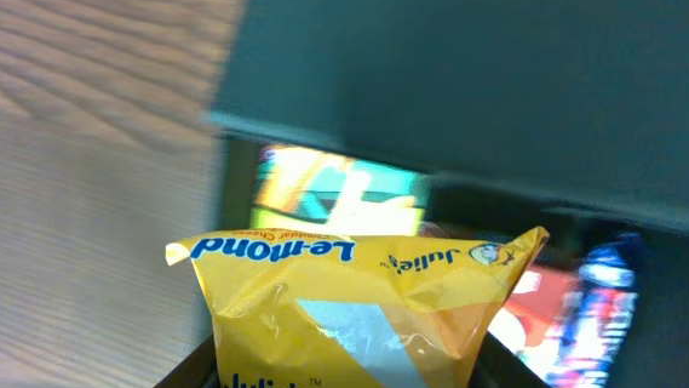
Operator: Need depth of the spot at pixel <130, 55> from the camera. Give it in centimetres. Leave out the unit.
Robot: 22.1
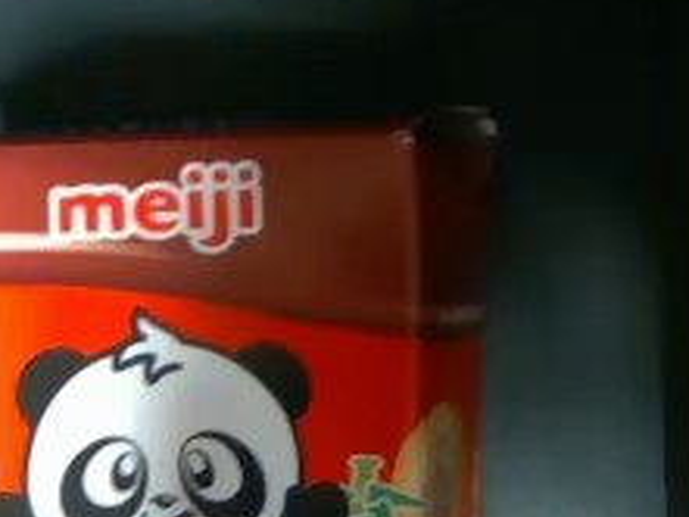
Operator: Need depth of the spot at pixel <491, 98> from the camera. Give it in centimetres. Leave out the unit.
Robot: 15.6
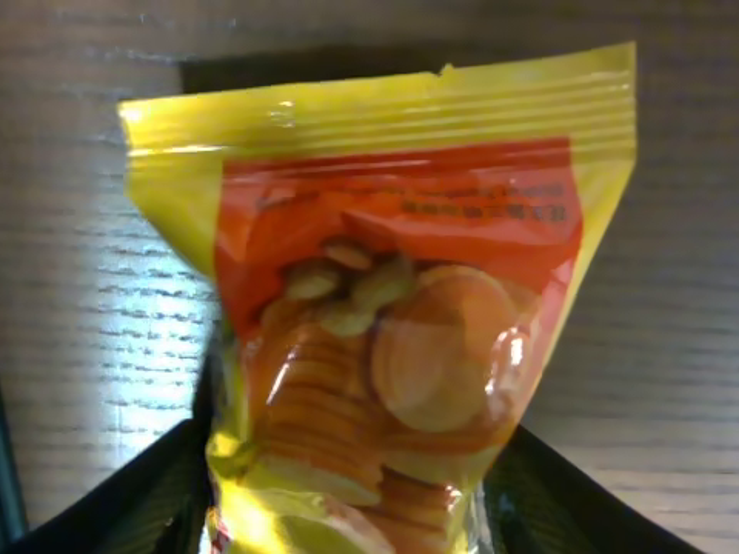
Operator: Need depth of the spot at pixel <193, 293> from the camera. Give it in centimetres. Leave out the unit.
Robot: 8.5
